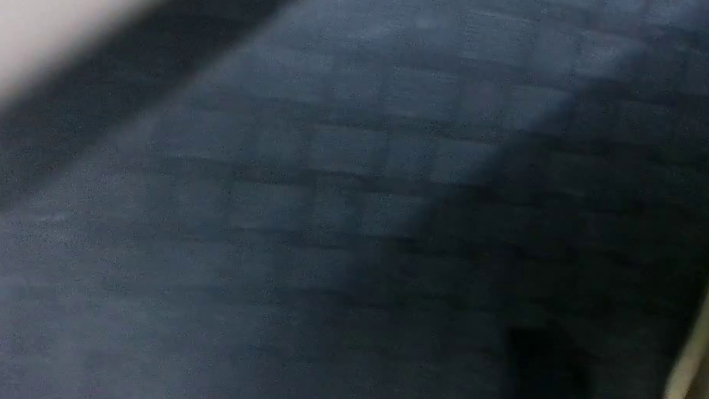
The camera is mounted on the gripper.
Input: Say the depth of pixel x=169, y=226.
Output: 107 millimetres
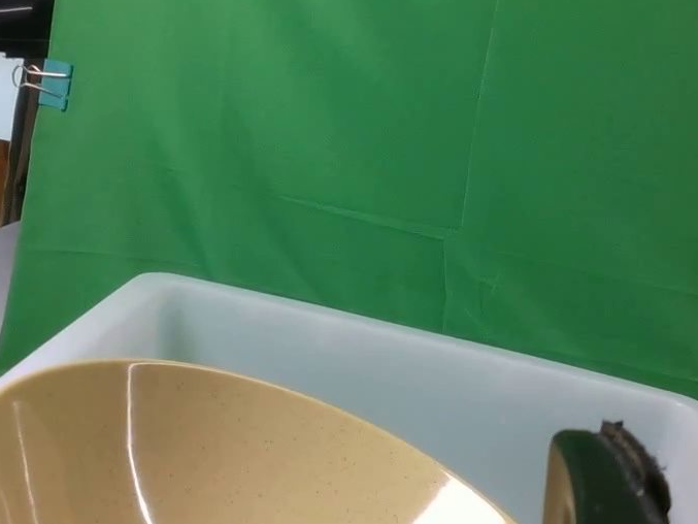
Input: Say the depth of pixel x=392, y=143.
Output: 663 millimetres
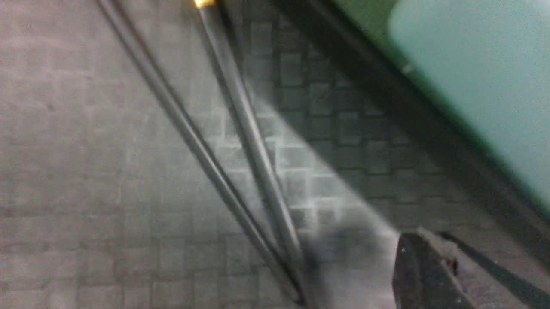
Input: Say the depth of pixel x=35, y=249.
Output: 123 millimetres
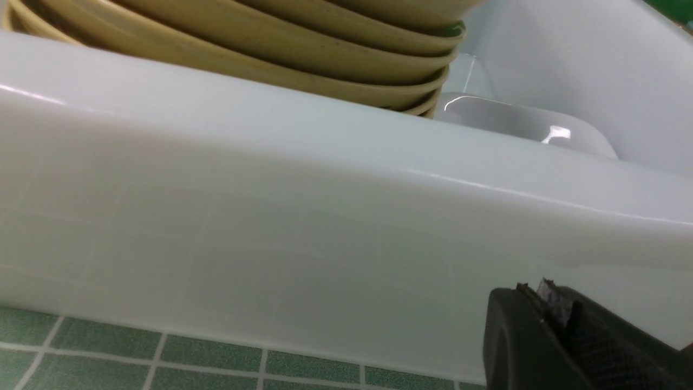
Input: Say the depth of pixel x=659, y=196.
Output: 145 millimetres
